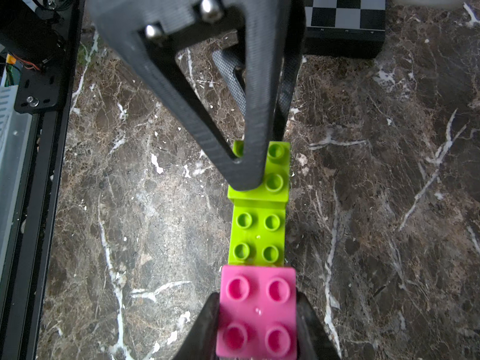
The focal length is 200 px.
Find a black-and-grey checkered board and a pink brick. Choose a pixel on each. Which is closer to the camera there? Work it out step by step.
Black-and-grey checkered board: pixel (338, 14), depth ≈ 27.2 cm
Pink brick: pixel (256, 331), depth ≈ 7.8 cm
Comparison: 7.8 < 27.2
Answer: pink brick
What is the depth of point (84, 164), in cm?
28.2
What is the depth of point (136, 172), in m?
0.27
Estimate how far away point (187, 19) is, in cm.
6.5
